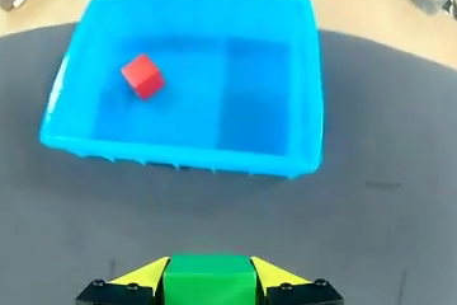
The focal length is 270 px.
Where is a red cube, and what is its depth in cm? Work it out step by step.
Location: (141, 76)
Edges: (129, 86), (157, 67)
Span in the image = √((157 - 129)² + (86 - 67)²) = 34 px
Real span ≈ 3.1 cm
Distance from the camera = focal length · real span / span in the image = 270 · 3.1 / 34 = 24.6 cm
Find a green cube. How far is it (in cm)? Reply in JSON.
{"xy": [210, 300], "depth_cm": 9.1}
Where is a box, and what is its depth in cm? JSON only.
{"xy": [189, 80], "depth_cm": 27.0}
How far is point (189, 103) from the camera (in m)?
0.27
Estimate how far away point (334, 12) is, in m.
1.12
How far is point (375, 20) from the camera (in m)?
1.11
